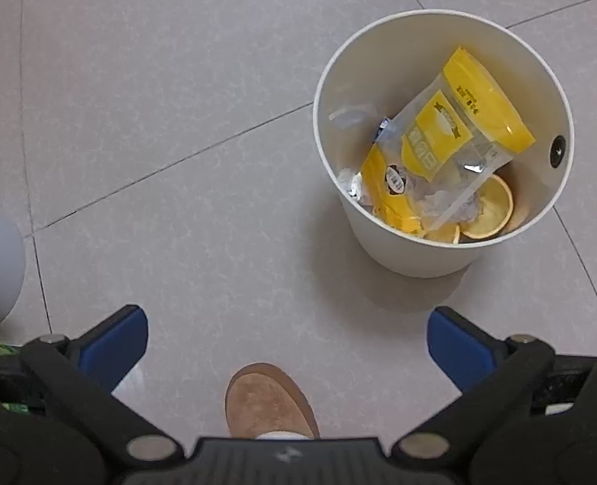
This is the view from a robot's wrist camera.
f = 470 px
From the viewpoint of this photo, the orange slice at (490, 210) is 51cm away.
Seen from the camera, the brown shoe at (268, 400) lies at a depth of 59cm.
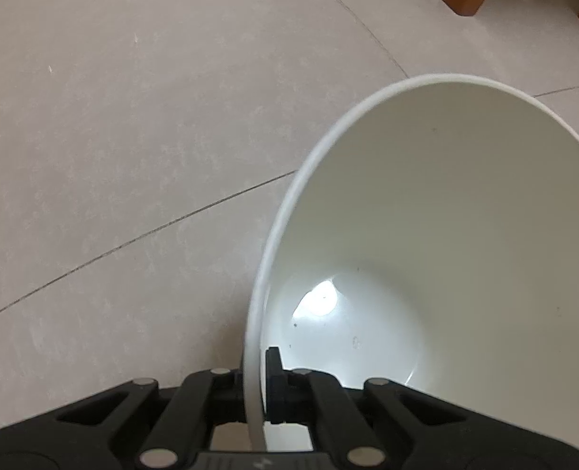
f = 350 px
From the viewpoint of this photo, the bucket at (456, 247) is 22cm away.
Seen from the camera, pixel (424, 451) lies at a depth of 6cm.
